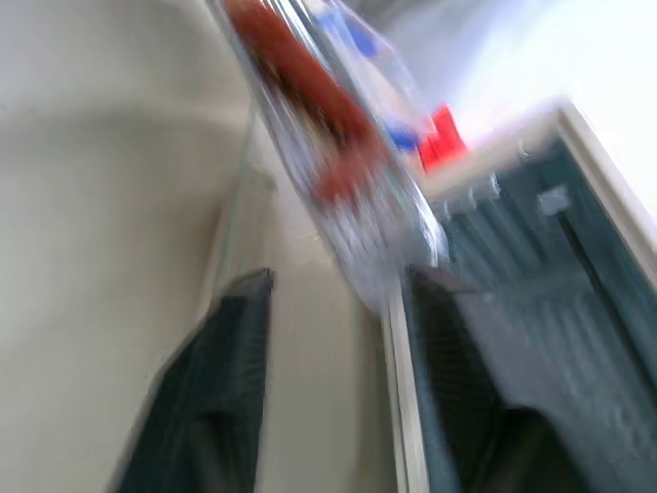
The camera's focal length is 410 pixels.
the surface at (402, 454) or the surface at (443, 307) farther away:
surface at (402, 454)
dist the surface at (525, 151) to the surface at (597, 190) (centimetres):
7
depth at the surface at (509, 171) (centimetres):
33
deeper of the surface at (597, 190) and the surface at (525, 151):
surface at (525, 151)
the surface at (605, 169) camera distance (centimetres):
24
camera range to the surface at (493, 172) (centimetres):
34
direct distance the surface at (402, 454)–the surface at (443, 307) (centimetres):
20
